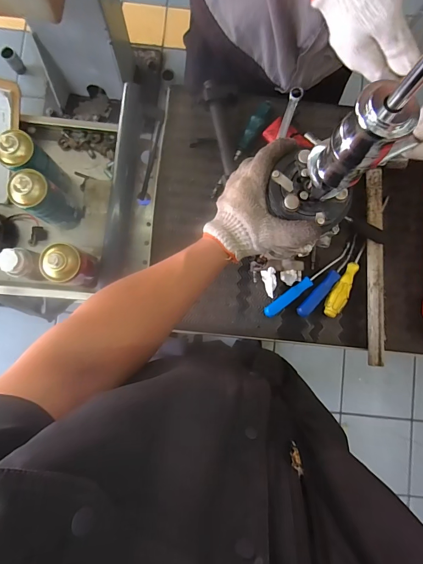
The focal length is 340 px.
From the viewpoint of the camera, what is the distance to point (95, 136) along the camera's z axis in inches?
27.87

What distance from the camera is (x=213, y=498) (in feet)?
0.72

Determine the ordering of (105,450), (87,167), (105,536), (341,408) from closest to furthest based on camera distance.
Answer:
(105,536) → (105,450) → (87,167) → (341,408)

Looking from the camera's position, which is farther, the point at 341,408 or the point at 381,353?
the point at 341,408

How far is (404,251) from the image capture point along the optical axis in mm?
639

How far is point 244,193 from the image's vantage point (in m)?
0.43

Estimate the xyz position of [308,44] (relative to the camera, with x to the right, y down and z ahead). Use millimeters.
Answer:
(156, -381, 550)

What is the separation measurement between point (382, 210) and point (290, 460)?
0.49 meters

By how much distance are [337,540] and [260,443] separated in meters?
0.08

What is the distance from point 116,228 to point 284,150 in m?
0.35

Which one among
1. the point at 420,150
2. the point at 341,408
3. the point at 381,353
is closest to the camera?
the point at 420,150

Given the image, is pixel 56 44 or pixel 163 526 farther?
pixel 56 44

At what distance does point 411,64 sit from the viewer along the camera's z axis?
1.175 feet

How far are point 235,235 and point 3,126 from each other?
1.715ft

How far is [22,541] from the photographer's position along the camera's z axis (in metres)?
0.14

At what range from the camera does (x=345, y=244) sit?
626 millimetres

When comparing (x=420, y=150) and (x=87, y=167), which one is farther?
(x=87, y=167)

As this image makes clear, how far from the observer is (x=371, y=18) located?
0.34 metres

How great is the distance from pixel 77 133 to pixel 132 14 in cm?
121.1

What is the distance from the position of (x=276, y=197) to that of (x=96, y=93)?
1.33 metres

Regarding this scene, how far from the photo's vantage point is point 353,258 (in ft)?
2.05

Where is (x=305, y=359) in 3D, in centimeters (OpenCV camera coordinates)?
(42.0, 34.9, 153.7)

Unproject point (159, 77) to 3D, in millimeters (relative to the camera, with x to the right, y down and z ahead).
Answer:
(-231, -899, 1505)
